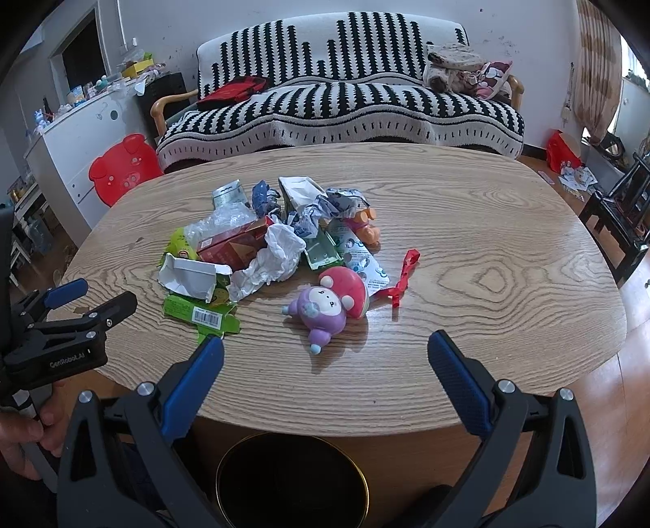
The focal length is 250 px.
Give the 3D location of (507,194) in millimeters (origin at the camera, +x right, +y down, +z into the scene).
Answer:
(335, -132, 356)

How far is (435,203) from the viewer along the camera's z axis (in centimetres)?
34.9

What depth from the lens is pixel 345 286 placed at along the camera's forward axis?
22.1 centimetres

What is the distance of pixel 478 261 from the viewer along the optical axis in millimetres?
269

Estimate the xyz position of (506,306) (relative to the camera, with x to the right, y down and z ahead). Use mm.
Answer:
(203, 46, 225)

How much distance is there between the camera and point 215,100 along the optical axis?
89.0 cm

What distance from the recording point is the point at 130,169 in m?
0.788

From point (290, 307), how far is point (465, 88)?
1.182m

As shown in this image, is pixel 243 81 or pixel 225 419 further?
pixel 243 81

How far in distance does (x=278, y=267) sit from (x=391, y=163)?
1.049 ft

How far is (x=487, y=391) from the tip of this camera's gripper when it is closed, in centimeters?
8.5

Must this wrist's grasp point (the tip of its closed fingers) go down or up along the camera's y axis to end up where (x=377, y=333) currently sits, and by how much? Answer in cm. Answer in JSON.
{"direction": "down", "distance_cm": 2.8}

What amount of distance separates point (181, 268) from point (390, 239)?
26.0cm

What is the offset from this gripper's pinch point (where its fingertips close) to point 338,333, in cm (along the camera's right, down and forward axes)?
(1.1, 2.8, 10.5)

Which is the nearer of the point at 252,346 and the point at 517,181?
the point at 252,346

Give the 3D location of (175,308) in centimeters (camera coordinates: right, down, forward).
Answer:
(-18.0, 5.0, 25.6)

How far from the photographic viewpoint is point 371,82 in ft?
3.313

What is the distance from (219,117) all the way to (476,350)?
1098mm

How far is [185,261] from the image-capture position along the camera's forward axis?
0.840ft

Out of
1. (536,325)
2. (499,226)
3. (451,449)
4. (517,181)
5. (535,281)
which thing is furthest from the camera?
(451,449)

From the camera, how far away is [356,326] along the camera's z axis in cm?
23.8

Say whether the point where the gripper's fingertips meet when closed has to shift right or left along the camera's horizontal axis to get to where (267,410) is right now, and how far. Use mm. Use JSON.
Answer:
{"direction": "left", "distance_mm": 53}

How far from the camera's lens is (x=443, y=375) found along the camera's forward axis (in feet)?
0.299

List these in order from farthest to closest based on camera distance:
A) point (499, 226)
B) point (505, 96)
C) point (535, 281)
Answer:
point (505, 96), point (499, 226), point (535, 281)

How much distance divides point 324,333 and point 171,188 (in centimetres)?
53.1

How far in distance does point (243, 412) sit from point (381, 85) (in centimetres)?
116.8
